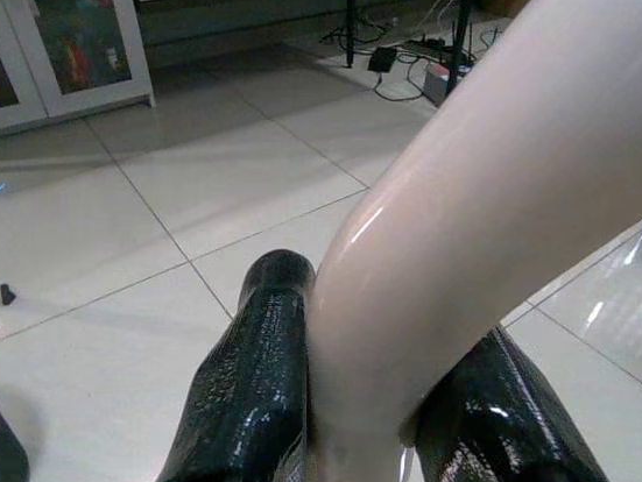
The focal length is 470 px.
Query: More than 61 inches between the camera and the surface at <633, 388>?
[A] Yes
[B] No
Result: B
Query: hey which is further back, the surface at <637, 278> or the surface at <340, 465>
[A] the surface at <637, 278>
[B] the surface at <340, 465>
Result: A
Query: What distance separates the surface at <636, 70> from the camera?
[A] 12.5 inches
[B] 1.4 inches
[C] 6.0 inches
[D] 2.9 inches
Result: D
